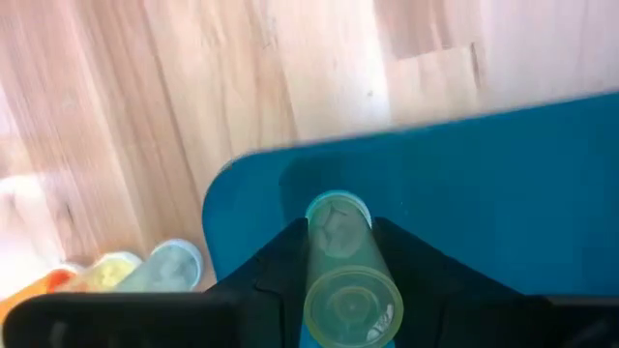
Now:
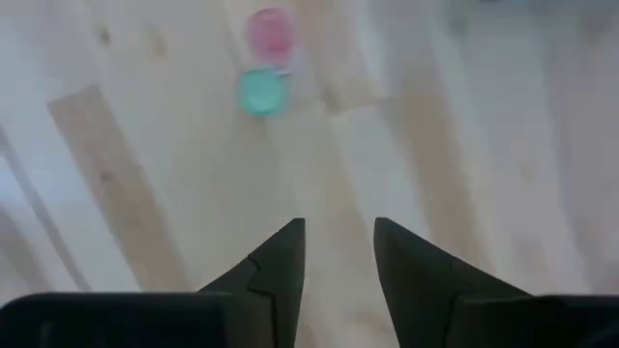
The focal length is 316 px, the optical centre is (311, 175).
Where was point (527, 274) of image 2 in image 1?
out of view
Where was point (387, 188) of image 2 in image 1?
out of view
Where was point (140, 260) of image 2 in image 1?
out of view
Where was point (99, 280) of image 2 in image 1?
out of view
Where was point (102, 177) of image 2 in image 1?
out of view
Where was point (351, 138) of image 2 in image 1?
out of view
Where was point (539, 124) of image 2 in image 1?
out of view
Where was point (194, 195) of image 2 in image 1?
out of view
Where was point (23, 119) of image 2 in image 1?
out of view
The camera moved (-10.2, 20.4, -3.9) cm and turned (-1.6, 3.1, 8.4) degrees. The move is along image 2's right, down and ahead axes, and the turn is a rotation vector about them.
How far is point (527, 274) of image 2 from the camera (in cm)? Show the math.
Same point in image 1: out of view, so can't triangulate
Depth ≈ 24.9 cm
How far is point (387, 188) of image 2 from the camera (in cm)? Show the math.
Same point in image 1: out of view, so can't triangulate
Depth ≈ 23.0 cm
